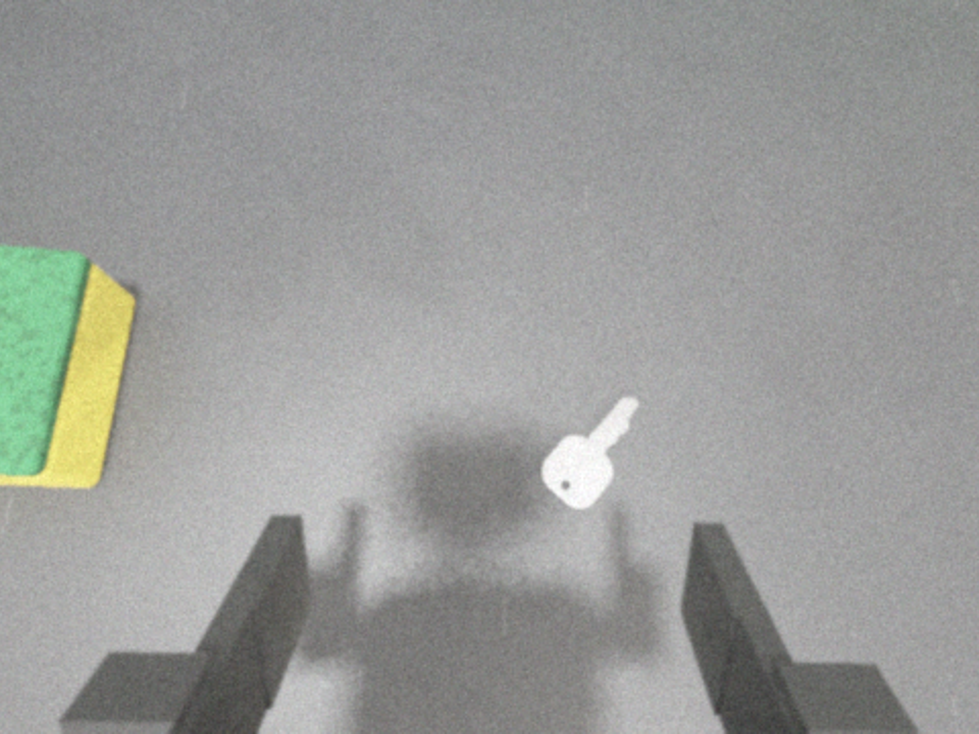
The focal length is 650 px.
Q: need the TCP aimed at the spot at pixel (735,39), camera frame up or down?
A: In the camera picture, the jaws need to travel toward the spot at pixel (735,39) by going up.
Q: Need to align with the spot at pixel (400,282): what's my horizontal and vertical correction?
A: The sideways and vertical offset from the gripper's axis to the spot at pixel (400,282) is 3.8 centimeters to the left and 2.9 centimeters up.
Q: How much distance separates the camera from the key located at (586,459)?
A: From where the picture was taken, the key located at (586,459) is about 23.0 centimeters away.
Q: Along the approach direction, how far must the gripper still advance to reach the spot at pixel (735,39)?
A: In the gripper's forward direction, the gap from the tips to the spot at pixel (735,39) measures 21.6 centimeters.
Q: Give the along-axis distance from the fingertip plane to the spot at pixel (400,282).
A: In the pointing direction, the distance still to close between the jaws and the spot at pixel (400,282) is 12.4 centimeters.
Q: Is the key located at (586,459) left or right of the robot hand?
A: To grasp the key located at (586,459), the jaws have to slide right.
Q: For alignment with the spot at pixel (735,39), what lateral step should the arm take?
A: The left/right gap between the gripper fingers and the spot at pixel (735,39) measures 10.6 centimeters to the right.
